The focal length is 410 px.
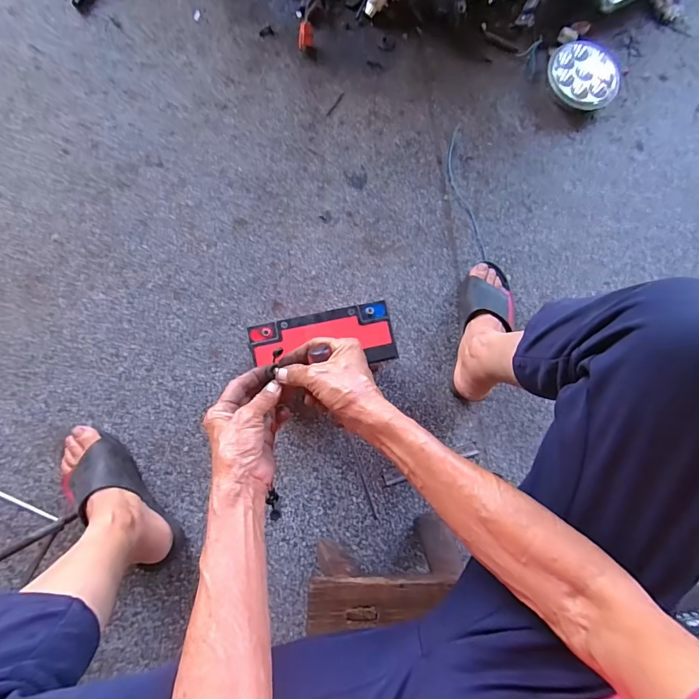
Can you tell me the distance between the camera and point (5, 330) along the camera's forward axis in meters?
0.64

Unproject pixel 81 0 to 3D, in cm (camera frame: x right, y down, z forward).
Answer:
(-46.0, -59.8, 70.9)

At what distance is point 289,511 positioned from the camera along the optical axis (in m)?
0.64

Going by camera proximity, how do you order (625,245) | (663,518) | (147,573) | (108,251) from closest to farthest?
1. (663,518)
2. (147,573)
3. (108,251)
4. (625,245)

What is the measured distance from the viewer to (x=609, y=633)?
0.25 metres

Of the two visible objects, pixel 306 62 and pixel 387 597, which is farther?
pixel 306 62

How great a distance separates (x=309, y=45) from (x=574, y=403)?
0.76m

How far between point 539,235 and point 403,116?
322mm

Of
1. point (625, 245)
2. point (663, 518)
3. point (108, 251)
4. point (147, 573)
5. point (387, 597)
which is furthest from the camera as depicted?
point (625, 245)

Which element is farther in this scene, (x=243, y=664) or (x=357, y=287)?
(x=357, y=287)

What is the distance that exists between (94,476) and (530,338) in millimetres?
582

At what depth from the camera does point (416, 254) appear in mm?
713

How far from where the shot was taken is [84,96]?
703 millimetres

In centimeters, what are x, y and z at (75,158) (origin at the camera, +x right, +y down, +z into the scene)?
(-45.5, -31.8, 68.7)

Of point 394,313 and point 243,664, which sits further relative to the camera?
point 394,313

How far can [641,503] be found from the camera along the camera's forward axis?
0.28 metres

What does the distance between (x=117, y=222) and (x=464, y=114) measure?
63.2 cm

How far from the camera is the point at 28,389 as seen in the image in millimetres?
629

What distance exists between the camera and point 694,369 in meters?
0.25

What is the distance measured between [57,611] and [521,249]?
30.44 inches

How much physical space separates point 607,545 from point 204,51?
0.91 m

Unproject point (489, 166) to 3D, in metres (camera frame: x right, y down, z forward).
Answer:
(0.252, -0.328, 0.743)

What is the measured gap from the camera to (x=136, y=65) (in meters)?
0.72
